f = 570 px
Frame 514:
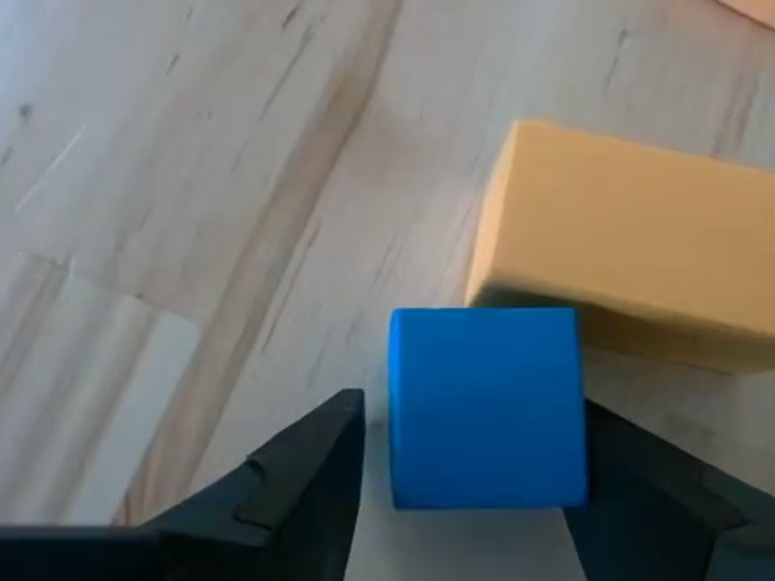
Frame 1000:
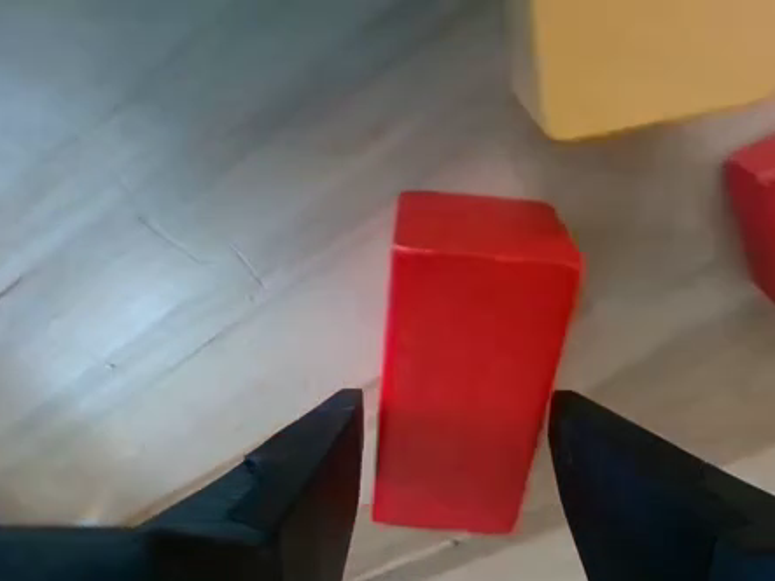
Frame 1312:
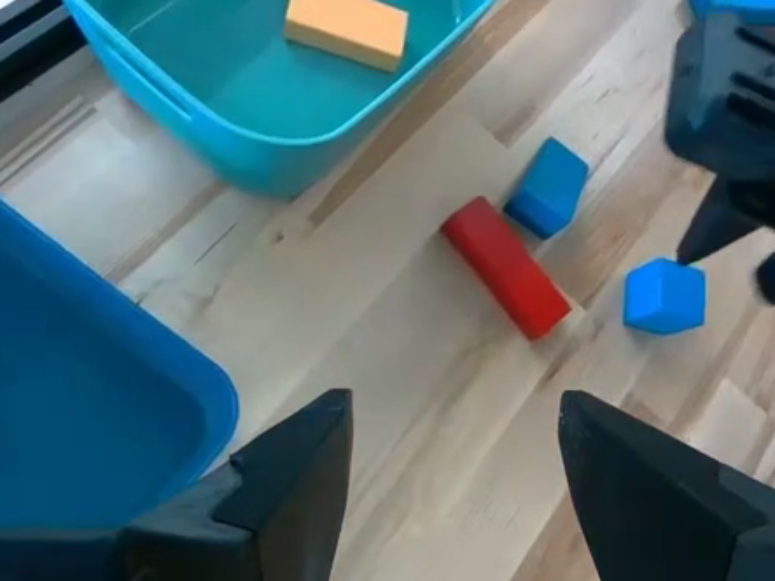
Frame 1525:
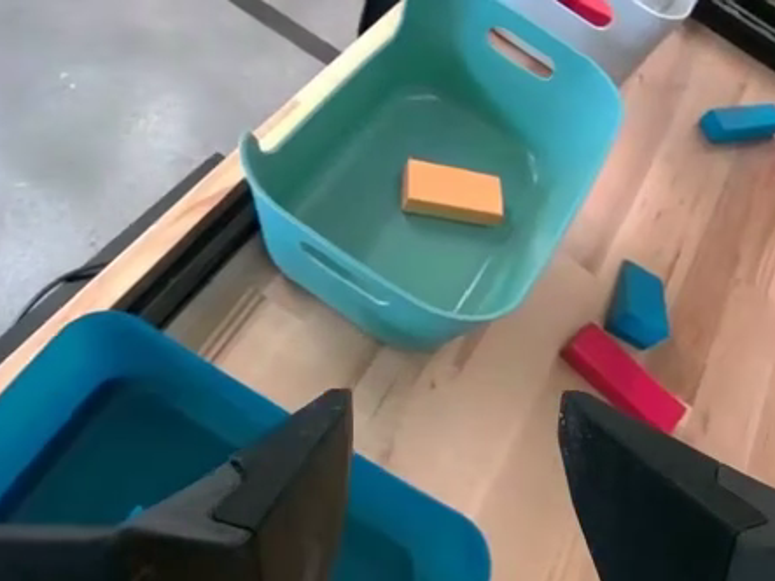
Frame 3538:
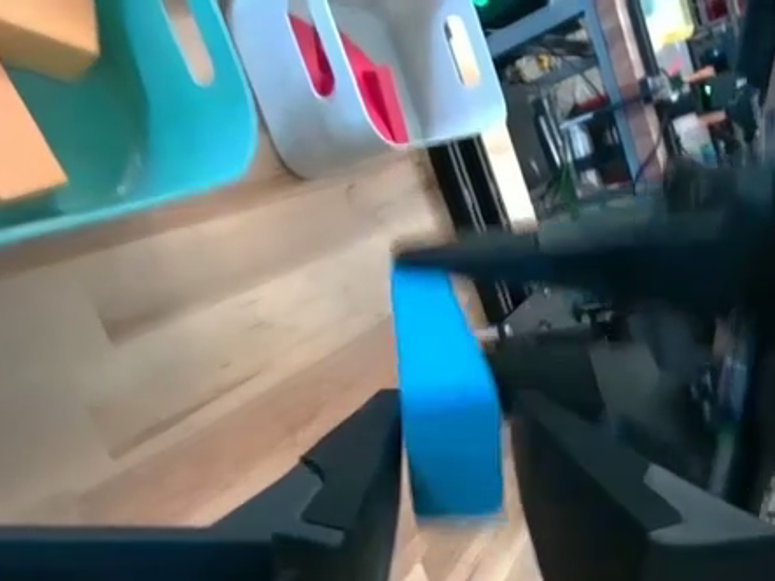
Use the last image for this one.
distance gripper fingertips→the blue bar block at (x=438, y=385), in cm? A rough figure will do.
2 centimetres from the fingertips.
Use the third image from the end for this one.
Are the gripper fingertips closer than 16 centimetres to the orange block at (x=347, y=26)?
nope
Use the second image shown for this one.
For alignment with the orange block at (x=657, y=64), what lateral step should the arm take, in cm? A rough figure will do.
Just about 2 centimetres to the right.
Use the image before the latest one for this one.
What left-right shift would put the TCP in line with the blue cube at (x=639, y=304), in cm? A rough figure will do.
Best guess: 13 centimetres to the right.
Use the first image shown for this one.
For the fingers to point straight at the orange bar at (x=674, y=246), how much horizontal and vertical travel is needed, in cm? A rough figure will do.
Move 3 centimetres to the right and 4 centimetres up to align with the orange bar at (x=674, y=246).
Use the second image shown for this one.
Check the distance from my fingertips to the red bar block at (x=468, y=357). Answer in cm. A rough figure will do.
It measures 2 centimetres.
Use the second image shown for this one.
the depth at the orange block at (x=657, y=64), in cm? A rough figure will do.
7 centimetres or so.
